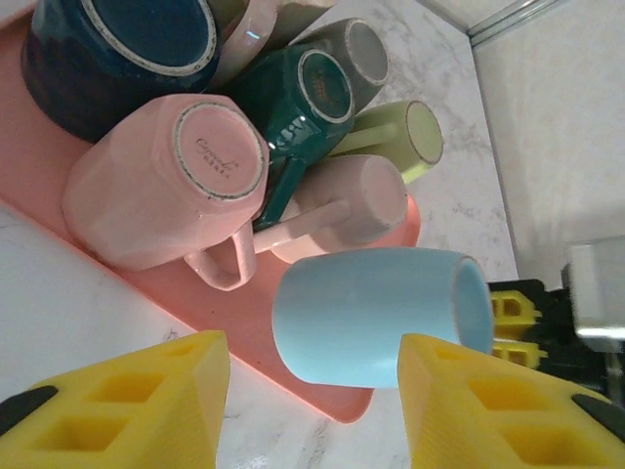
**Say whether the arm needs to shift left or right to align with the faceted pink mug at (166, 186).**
Left.

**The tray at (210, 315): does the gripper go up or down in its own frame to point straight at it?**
Down.

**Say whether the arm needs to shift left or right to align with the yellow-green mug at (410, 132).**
Right.

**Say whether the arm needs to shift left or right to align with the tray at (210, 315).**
Left.

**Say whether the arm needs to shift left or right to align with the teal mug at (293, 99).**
Left.

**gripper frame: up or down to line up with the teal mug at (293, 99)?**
Up.

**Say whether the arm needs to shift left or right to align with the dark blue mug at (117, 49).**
Left.

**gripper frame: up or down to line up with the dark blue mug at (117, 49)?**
Up.

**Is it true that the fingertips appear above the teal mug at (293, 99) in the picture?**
No.

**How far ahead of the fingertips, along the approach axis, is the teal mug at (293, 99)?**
Roughly 15.8cm.

